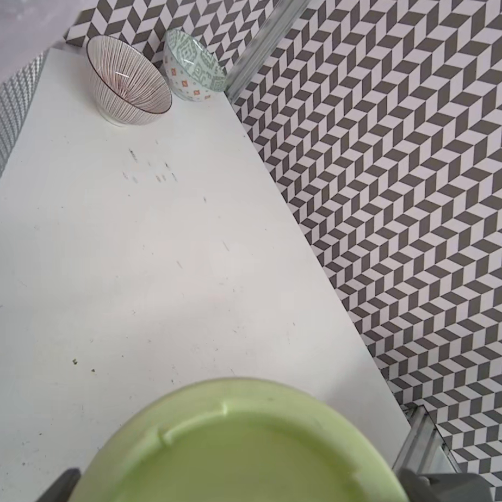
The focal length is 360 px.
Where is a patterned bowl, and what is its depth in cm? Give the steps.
Position in the image: (136, 84)
Edge pixels: (108, 36), (143, 124)
Span in pixels = √((143 - 108)² + (124 - 36)²) = 95 px
Physical span ≈ 13.5 cm
Distance = focal length × physical span / span in pixels = 360 × 13.5 / 95 = 51.2 cm
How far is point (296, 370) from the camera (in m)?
0.516
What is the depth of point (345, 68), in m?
0.630
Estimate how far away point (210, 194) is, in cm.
59.2
